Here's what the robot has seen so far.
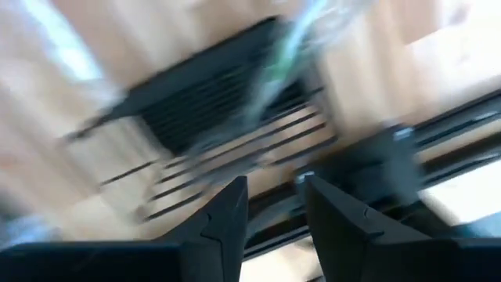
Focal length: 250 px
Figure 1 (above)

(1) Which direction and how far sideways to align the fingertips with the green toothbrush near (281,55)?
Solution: Measured sideways from the fingers, the position of the green toothbrush near (281,55) is 1.3 centimetres to the right.
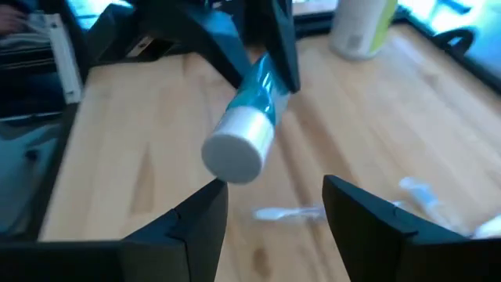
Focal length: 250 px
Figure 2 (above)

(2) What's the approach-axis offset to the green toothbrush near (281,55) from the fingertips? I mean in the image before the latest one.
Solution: In the gripper's forward direction, the gap from the tips to the green toothbrush near (281,55) measures 14.3 centimetres.
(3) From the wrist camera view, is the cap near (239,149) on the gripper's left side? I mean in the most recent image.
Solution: Yes.
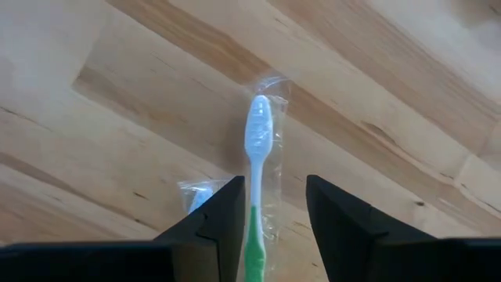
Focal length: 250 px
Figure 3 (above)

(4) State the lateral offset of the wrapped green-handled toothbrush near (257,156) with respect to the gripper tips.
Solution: The sideways correction needed to align the end effector with the wrapped green-handled toothbrush near (257,156) is 1.0 centimetres to the left.
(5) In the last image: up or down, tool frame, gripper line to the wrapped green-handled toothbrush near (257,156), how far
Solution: The TCP, moving up or down in the tool frame to center on the wrapped green-handled toothbrush near (257,156), needs to go 0.8 centimetres up.
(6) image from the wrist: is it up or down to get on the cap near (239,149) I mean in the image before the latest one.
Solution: To point right at the cap near (239,149), the image-frame shift for the gripper is up.
